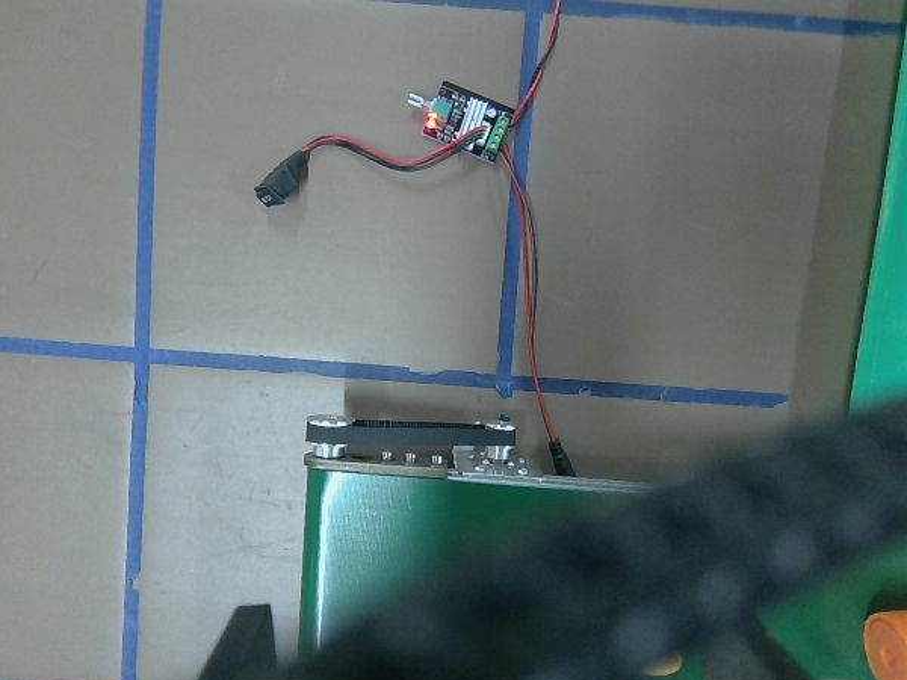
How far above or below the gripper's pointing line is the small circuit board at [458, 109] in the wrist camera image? 18.4 cm up
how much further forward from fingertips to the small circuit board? about 29.9 cm
